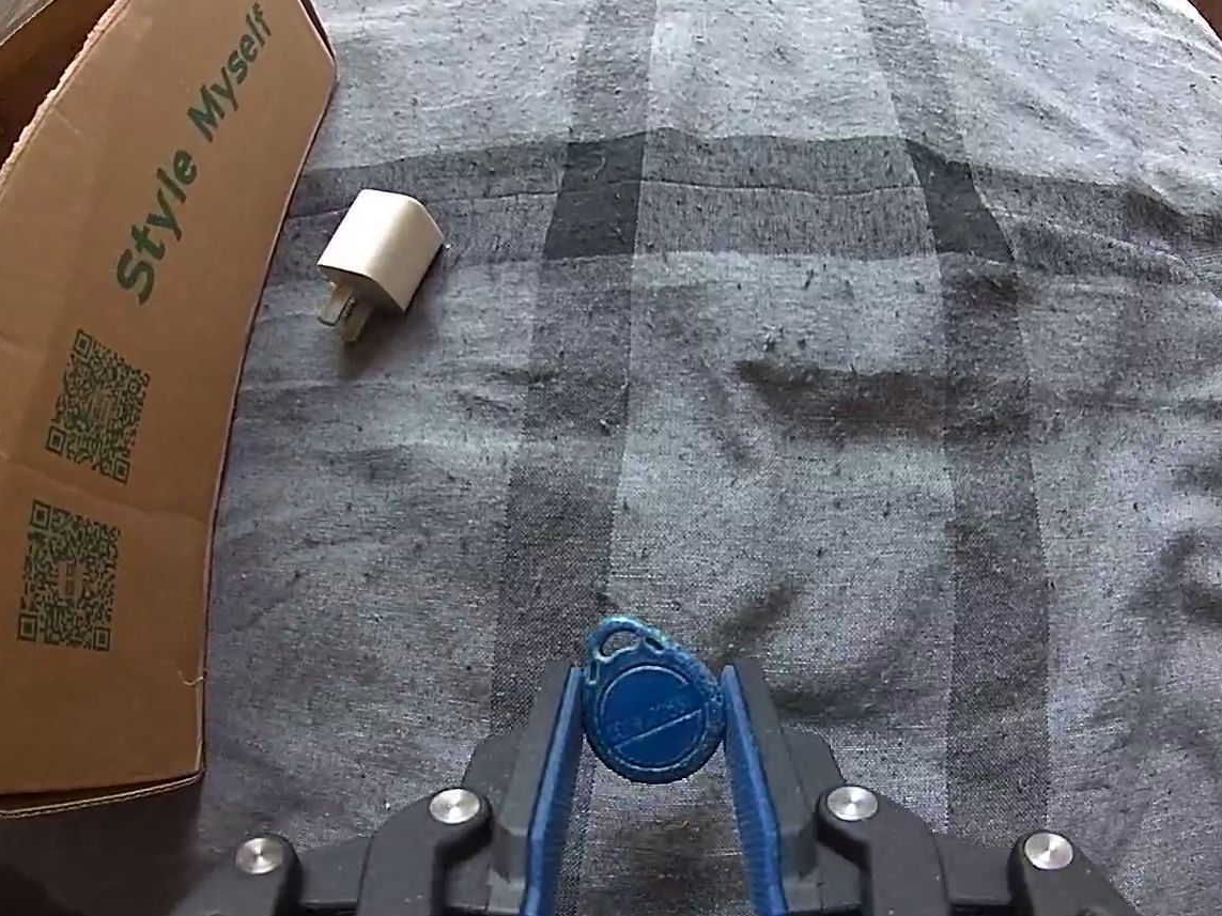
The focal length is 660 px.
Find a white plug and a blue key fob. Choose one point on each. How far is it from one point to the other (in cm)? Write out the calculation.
White plug: at (383, 249), depth ≈ 17.1 cm
Blue key fob: at (650, 697), depth ≈ 11.1 cm
Gap in the image plane ≈ 13.4 cm
Depth gap = 17.1 − 11.1 = 6.0 cm
Straight-line distance = √(gap in the image plane² + depth gap²) = √(13.4² + 6.0²) = 14.7 cm
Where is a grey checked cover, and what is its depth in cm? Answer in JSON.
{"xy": [887, 316], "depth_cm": 17.3}
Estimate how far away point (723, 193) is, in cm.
18.7
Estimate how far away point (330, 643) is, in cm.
16.1
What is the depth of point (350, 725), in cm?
15.5
